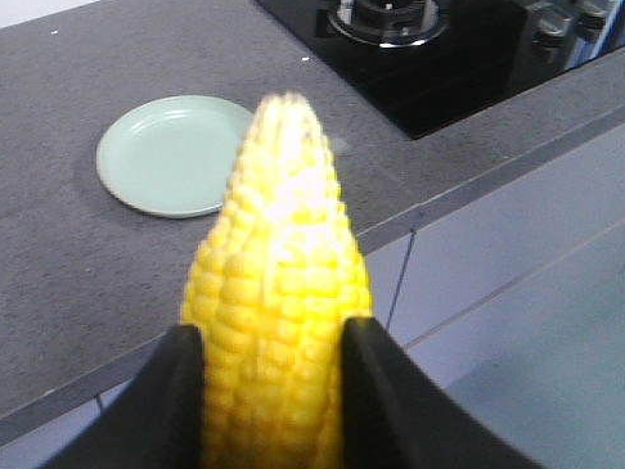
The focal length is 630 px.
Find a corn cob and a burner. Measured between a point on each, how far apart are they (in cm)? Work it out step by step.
Corn cob: pixel (278, 279), depth ≈ 11.3 cm
Burner: pixel (386, 12), depth ≈ 89.9 cm
Gap across the image ≈ 33.1 cm
Depth gap = 89.9 - 11.3 = 78.6 cm
Total distance = √(gap across the image² + depth gap²) = √(33.1² + 78.6²) = 85.3 cm
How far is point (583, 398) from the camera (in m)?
1.485
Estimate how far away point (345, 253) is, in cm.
12.0
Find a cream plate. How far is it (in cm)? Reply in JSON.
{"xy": [166, 154], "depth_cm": 74.6}
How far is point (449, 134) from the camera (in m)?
0.783
